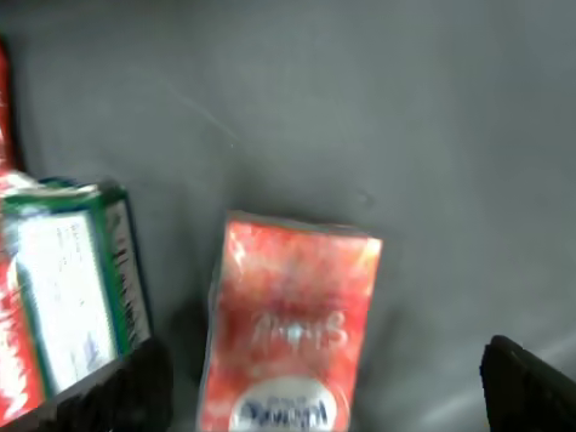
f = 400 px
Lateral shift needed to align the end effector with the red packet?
left by 0.012 meters
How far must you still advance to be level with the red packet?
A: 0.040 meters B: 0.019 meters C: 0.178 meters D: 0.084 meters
B: 0.019 meters
